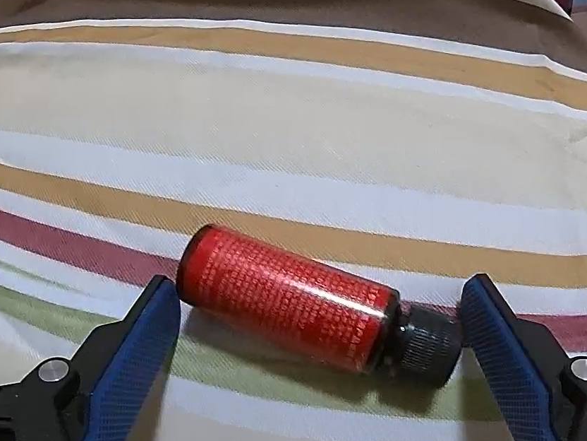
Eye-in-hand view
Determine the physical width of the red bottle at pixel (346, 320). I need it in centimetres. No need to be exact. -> 2
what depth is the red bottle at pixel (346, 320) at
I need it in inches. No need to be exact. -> 4
